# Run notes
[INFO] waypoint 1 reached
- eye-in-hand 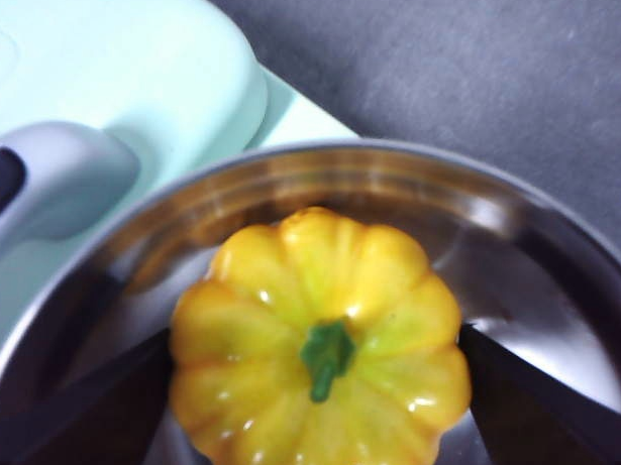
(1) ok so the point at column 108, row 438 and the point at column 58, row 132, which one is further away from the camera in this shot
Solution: point at column 58, row 132
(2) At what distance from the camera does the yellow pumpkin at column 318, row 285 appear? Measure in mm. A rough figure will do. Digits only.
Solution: 106
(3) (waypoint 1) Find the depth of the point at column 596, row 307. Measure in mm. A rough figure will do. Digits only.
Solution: 104
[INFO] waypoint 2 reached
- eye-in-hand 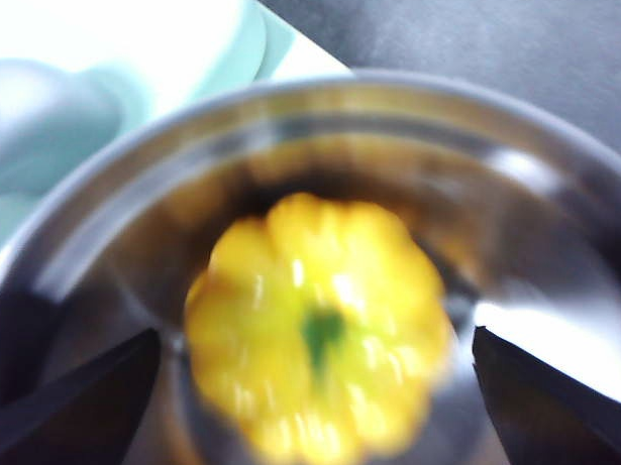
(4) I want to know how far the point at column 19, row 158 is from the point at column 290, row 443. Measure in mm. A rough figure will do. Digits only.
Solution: 97
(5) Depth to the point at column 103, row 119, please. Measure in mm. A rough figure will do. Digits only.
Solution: 131
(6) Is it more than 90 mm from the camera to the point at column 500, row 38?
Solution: yes
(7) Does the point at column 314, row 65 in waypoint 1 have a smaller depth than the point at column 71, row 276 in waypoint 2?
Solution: no
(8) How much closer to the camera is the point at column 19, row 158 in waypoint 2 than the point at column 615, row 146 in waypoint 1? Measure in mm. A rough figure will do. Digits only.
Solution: 129
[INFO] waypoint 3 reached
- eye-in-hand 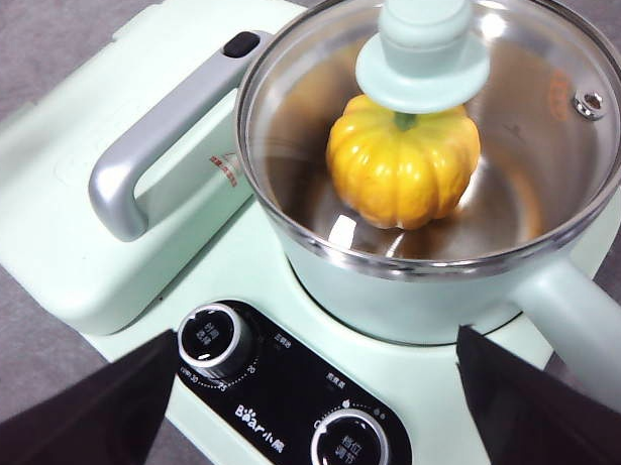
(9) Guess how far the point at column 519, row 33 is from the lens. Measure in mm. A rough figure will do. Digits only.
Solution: 200
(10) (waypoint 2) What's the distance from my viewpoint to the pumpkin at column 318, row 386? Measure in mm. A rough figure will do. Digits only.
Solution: 115
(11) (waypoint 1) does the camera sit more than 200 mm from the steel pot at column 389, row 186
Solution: no
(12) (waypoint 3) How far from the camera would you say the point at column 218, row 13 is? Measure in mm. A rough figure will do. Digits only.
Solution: 335
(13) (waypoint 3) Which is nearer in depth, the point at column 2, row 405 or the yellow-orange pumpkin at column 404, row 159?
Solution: yellow-orange pumpkin at column 404, row 159
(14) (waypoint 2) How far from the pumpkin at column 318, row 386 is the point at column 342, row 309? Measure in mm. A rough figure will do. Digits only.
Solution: 21
